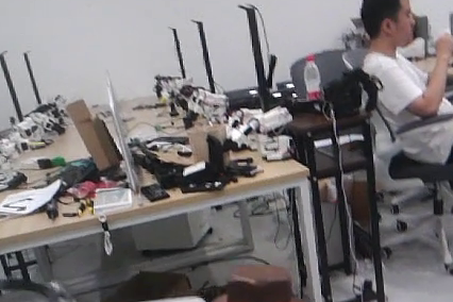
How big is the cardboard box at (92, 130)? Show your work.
Real span ≈ 29.6 cm
Opposite edges: (77, 101), (111, 166)
Apparent span = √((111 − 77)² + (166 − 101)²) = 73 px
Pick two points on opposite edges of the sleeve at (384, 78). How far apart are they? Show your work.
Real span ≈ 25.5 cm
Opposite edges: (368, 62), (409, 104)
Apparent span = √((409 − 368)² + (104 − 62)²) = 59 px
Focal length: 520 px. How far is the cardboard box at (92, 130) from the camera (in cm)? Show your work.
Distance = focal length × real span ÷ apparent span = 520 × 29.6 ÷ 73 = 210.8 cm
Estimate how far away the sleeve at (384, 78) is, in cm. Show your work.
Distance = focal length × real span ÷ apparent span = 520 × 25.5 ÷ 59 = 224.7 cm
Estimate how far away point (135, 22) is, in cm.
388.4
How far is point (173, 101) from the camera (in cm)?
348.8
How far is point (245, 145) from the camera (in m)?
2.059
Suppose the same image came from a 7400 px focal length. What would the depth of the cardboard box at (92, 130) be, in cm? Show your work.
Distance = focal length × real span ÷ apparent span = 7400 × 29.6 ÷ 73 = 3000.5 cm
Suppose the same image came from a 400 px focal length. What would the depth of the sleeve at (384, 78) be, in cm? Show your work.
Distance = focal length × real span ÷ apparent span = 400 × 25.5 ÷ 59 = 172.9 cm
